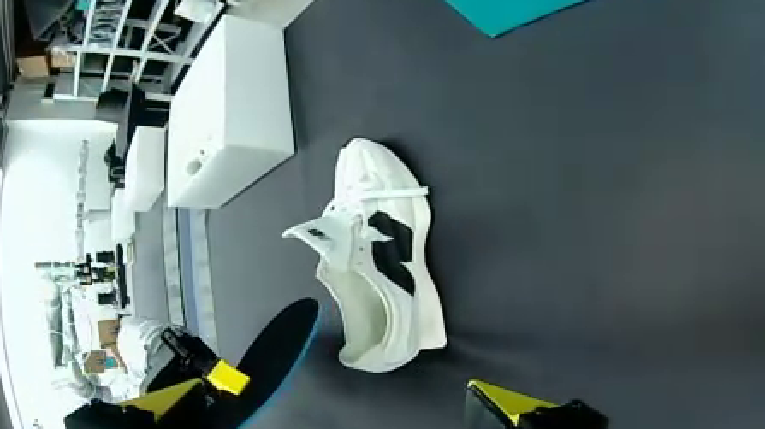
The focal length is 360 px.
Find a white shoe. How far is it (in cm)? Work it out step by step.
Position in the image: (370, 233)
Edges: (318, 279), (428, 230)
Apparent span = sqrt((428 - 318)^2 + (279 - 230)^2) = 120 px
Real span: about 14.0 cm
Depth = focal length * real span / apparent span = 360 * 14.0 / 120 = 42.0 cm
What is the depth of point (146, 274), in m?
1.837
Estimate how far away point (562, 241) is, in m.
0.297
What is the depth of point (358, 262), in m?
0.367
